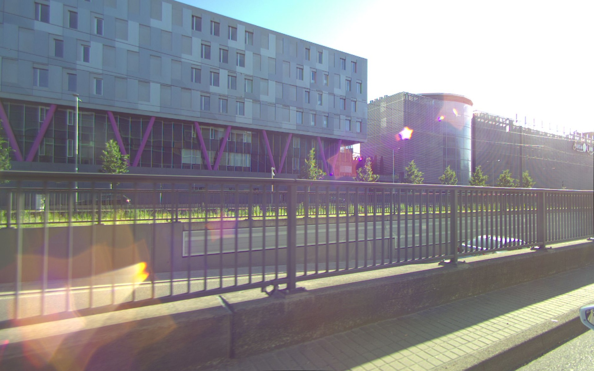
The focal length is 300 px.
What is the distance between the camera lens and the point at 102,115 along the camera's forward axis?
1560 inches

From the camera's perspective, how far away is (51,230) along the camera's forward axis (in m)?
8.02

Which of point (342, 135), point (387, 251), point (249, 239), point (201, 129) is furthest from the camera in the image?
point (342, 135)

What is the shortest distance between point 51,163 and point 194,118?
1783cm

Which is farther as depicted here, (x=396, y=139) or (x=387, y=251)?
(x=396, y=139)

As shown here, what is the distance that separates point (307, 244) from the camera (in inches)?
472

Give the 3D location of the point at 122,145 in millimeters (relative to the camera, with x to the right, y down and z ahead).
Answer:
(-23319, -5395, 40074)

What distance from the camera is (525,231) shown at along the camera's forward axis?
504 centimetres

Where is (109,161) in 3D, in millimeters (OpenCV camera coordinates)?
(-18783, -2470, 30144)

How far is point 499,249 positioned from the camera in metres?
4.97

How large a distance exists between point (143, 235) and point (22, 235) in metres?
2.74

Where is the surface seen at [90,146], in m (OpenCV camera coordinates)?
(-29.22, -5.61, 42.64)

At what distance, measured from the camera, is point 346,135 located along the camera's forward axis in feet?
192

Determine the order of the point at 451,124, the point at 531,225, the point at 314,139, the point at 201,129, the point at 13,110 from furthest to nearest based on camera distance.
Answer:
the point at 451,124
the point at 314,139
the point at 201,129
the point at 13,110
the point at 531,225

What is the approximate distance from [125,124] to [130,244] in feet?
126

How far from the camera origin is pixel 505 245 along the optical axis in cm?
472

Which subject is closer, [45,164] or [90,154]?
[45,164]

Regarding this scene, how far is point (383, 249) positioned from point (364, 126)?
4971 centimetres

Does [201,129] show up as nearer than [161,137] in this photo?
No

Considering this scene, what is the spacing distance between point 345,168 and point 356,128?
328 inches

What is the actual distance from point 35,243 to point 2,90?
128 ft

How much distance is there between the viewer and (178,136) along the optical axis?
146ft

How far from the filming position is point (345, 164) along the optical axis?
202 ft
